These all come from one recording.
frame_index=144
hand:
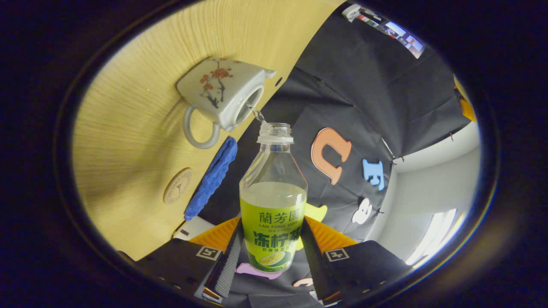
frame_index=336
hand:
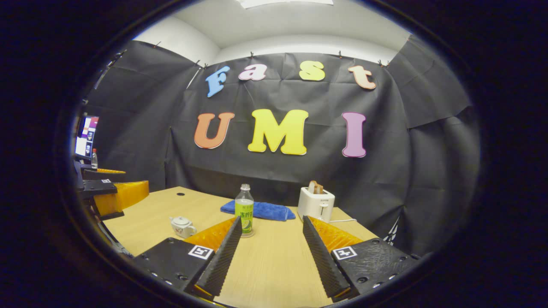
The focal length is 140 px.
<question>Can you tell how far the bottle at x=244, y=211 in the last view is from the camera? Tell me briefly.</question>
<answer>40.0 centimetres or so.</answer>
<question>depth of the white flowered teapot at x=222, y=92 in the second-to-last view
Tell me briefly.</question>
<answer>Close to 8.7 centimetres.</answer>
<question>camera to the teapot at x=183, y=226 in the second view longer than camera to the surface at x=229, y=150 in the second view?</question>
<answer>No.</answer>
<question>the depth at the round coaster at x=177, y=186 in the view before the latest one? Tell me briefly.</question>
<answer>Roughly 21.6 centimetres.</answer>
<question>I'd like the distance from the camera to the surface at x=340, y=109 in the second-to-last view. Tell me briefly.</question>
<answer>It's about 87.4 centimetres away.</answer>
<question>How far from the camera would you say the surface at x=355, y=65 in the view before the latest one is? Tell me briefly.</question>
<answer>I'd estimate 57.0 centimetres.</answer>
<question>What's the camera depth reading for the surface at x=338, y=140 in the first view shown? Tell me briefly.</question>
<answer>The surface at x=338, y=140 in the first view shown sits about 85.7 centimetres away.</answer>
